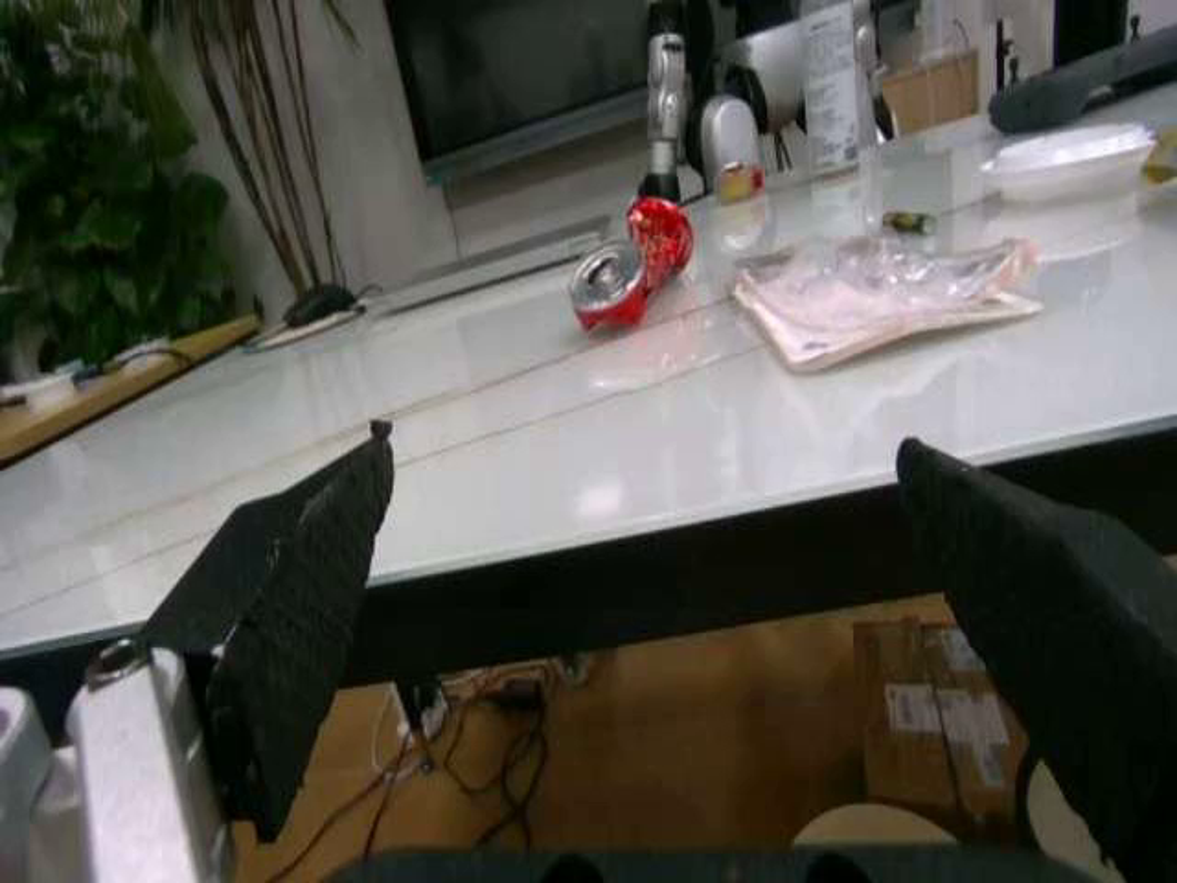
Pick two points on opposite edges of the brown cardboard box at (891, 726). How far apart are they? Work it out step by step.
Actual size ≈ 10.1 cm
Endpoints: (862, 730), (937, 722)
Size in the image = √((937 - 862)² + (730 - 722)²) = 75 px
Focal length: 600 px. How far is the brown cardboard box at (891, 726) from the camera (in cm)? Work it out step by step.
Distance = focal length · actual size / size in the image = 600 · 10.1 / 75 = 80.8 cm
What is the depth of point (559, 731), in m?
1.296
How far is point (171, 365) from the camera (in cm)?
138.0
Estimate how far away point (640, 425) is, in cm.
26.9
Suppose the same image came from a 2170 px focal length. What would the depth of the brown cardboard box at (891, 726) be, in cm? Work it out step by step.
Distance = focal length · actual size / size in the image = 2170 · 10.1 / 75 = 292.2 cm
